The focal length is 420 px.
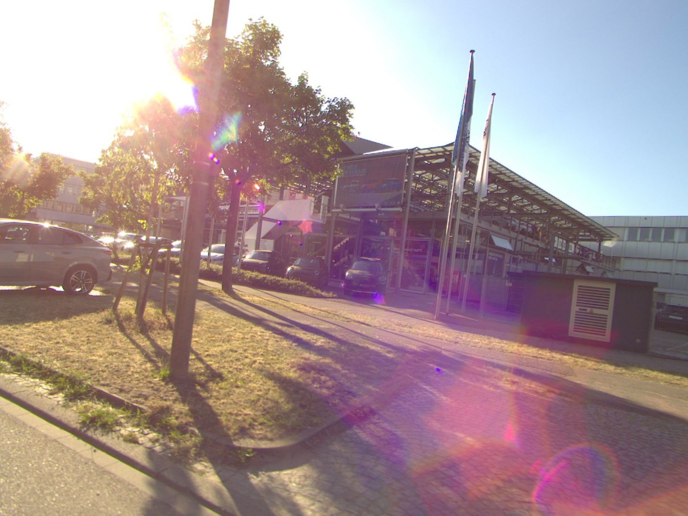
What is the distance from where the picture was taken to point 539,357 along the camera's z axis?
882 centimetres

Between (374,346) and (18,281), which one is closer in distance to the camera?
(374,346)

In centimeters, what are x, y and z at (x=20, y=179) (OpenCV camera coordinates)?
(-1552, -361, 1965)

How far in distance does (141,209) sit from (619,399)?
22.4 meters

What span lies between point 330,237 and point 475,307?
971 centimetres

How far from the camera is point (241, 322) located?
8530mm

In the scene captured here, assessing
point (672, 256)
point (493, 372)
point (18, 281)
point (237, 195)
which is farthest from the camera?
point (672, 256)

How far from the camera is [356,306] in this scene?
14987 millimetres

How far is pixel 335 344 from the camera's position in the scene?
24.8ft

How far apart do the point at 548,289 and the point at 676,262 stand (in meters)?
51.1

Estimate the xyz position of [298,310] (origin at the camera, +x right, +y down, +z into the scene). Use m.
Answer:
(-1.26, 1.40, 11.61)

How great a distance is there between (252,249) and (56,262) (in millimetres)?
18469

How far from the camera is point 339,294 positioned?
1898 cm

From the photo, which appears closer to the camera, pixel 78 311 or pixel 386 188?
pixel 78 311

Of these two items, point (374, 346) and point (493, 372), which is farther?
point (374, 346)

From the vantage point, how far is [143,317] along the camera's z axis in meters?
6.97

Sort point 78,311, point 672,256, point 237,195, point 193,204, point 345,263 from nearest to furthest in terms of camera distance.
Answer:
point 193,204 → point 78,311 → point 237,195 → point 345,263 → point 672,256

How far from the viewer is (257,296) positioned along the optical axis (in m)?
14.5

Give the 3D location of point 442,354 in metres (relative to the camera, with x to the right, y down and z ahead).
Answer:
(1.81, 1.72, 7.94)

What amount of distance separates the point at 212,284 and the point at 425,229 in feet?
46.6

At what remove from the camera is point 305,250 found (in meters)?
31.4

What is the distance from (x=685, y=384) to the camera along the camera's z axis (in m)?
7.74

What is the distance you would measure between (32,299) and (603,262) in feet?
166
